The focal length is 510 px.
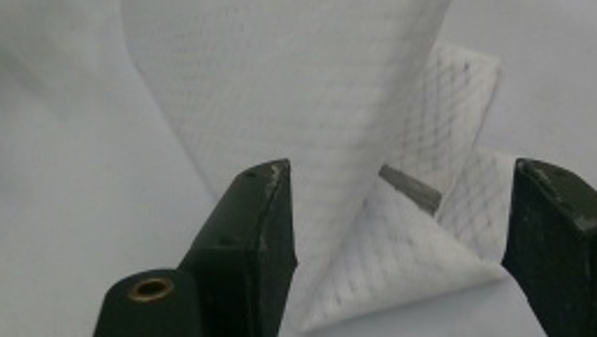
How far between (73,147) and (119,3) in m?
0.10

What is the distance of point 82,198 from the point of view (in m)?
0.25

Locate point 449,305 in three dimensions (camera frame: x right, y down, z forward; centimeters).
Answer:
(5.3, 4.8, 17.0)

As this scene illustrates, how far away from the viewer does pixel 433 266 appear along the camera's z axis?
16.3cm

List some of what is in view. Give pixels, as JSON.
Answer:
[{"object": "cloth", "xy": [312, 54]}]

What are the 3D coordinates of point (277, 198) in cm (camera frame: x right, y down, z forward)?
(-0.3, 0.5, 9.2)

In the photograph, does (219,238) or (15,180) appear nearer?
(219,238)

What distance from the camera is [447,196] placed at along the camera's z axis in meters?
0.19

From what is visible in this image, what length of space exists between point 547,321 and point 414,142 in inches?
5.10

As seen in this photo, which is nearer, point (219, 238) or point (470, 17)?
point (219, 238)

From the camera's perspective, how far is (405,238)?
0.17 m

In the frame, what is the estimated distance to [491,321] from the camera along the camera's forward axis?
16.2cm

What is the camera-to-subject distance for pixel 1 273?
0.25 meters

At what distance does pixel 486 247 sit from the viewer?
171 mm

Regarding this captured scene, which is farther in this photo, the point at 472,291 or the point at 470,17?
the point at 470,17

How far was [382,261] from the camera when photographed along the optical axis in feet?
0.55

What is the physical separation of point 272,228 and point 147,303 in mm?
23

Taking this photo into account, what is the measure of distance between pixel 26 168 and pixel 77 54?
0.07 m
